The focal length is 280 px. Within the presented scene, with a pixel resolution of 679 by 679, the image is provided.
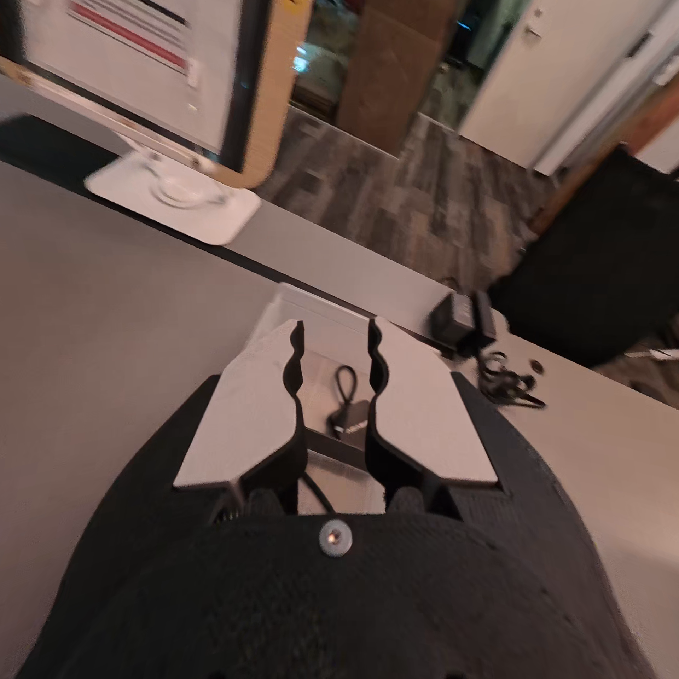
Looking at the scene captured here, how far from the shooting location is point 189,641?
0.129ft

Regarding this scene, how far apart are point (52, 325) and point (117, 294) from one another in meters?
0.073

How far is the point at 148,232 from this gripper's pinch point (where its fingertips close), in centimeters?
43.9

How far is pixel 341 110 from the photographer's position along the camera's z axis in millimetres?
2281

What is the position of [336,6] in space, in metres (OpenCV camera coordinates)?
(-0.048, -5.336, 4.566)

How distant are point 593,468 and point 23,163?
3.408 ft

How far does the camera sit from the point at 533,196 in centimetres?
298.3

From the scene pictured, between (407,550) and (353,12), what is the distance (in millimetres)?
7188

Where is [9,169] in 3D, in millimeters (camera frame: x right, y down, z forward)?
(-477, -245, 412)

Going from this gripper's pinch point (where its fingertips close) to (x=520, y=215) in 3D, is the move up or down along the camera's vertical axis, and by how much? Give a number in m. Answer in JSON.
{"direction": "up", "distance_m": 1.134}

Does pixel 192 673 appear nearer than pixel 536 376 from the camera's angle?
Yes

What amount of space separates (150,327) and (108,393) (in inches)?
3.58

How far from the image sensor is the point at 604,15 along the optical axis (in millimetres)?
2378

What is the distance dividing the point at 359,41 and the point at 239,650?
2834 millimetres

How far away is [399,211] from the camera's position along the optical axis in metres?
2.038

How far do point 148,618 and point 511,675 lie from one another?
0.165ft

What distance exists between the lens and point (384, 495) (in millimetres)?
337

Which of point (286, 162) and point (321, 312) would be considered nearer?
point (321, 312)

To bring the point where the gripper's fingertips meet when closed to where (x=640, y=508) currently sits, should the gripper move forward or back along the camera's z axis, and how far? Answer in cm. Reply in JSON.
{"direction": "forward", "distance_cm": 34.4}

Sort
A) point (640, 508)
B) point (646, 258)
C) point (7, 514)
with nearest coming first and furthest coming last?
1. point (7, 514)
2. point (640, 508)
3. point (646, 258)

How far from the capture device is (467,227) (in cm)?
222.1

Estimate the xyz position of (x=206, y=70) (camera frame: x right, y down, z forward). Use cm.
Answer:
(-14.0, -28.3, 29.9)

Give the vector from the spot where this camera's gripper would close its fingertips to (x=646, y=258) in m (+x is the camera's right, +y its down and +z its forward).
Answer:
(0.681, -0.172, 0.486)

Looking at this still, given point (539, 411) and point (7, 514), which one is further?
point (539, 411)

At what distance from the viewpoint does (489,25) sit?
425.3 cm

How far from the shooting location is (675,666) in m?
0.380

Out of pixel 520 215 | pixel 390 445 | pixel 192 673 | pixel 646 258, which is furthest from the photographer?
pixel 520 215
